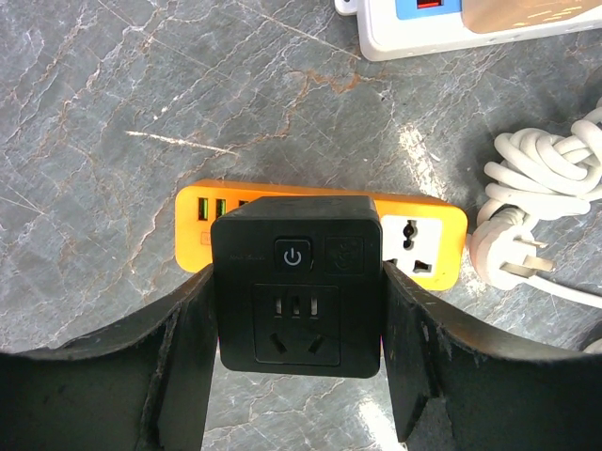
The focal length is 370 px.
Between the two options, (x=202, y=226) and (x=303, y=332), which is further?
(x=202, y=226)

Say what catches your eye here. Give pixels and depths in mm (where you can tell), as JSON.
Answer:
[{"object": "white cord", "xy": [546, 178]}, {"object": "white strip", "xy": [386, 38], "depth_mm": 180}, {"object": "orange strip", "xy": [428, 235], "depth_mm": 198}, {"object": "plug", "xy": [297, 282], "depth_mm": 125}]

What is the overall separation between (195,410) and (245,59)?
180mm

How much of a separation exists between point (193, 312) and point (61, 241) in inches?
6.91

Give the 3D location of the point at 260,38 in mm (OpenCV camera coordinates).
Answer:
(-26, -106, 206)

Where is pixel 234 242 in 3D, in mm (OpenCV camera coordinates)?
(-24, 5, 126)

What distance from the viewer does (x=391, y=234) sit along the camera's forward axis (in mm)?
198

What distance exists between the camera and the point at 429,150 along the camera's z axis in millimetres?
221

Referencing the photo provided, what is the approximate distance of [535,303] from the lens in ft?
0.799

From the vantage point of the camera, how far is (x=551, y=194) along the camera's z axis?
0.186 meters

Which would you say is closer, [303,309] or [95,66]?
[303,309]

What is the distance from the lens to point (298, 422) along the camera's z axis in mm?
262

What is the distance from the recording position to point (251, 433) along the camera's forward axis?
0.264 metres

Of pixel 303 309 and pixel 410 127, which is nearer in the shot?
pixel 303 309

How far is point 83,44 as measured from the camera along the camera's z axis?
20.6cm

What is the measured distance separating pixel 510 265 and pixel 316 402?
0.159m

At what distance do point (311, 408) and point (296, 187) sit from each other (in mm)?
157

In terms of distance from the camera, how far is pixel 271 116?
0.216m
